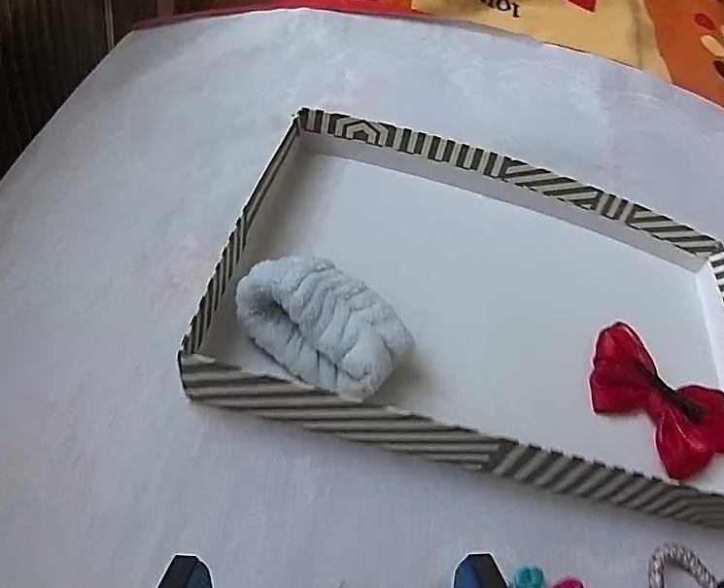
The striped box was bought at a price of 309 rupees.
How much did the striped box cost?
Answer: The striped box cost 309 rupees.
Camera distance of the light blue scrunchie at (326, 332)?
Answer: approx. 0.271m
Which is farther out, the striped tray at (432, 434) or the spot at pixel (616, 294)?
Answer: the spot at pixel (616, 294)
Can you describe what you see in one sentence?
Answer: A shallow box with a striped rim sits on a whitish surface, holding a fluffy pale blue band and a red bow, with a few colourful items partly visible at the bottom edge and an orange and yellow cloth behind.
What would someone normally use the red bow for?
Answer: It is normally used as a decoration, such as an accessory worn in the hair.
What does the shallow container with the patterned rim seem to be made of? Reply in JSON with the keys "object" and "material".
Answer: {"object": "shallow container with patterned rim", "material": "cardboard"}
